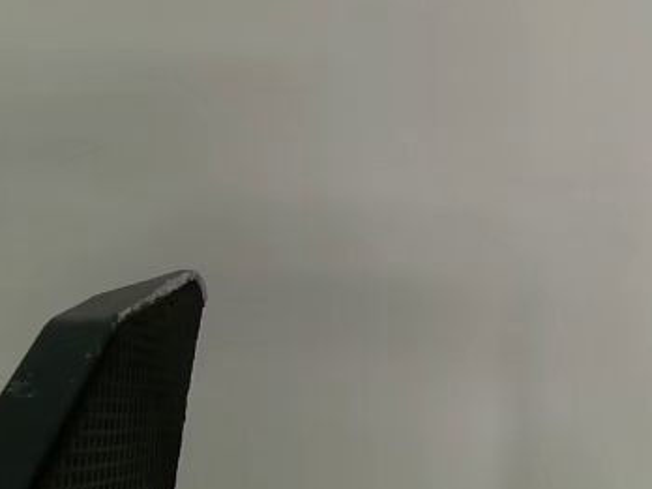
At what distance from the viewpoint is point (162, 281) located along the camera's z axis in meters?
0.09

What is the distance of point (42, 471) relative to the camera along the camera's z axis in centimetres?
6.0

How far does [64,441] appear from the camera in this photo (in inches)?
2.47

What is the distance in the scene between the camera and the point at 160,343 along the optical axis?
8.5cm

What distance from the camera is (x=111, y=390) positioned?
71 millimetres
